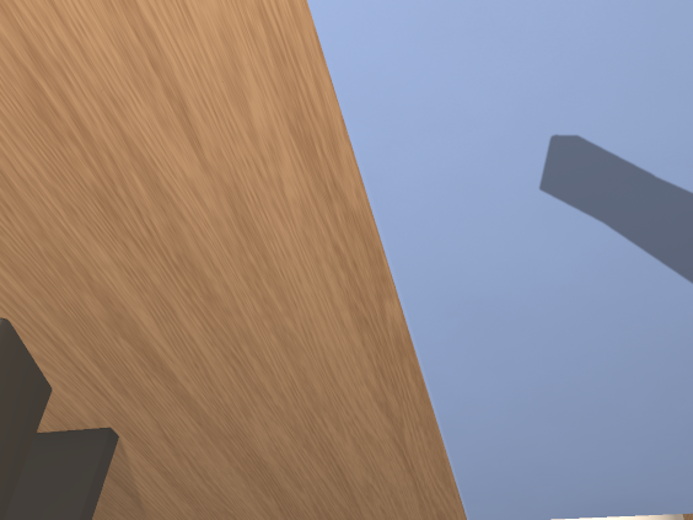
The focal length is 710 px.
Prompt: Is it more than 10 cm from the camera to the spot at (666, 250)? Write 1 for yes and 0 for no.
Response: 1

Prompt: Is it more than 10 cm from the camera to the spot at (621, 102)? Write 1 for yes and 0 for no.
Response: 1

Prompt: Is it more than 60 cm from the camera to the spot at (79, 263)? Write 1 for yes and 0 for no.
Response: 1

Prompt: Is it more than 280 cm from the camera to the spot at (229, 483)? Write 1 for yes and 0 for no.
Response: 0

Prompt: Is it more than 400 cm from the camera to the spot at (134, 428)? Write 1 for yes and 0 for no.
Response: 0

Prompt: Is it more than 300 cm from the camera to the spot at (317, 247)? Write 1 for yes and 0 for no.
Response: 0

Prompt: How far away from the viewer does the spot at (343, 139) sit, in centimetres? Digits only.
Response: 102.3

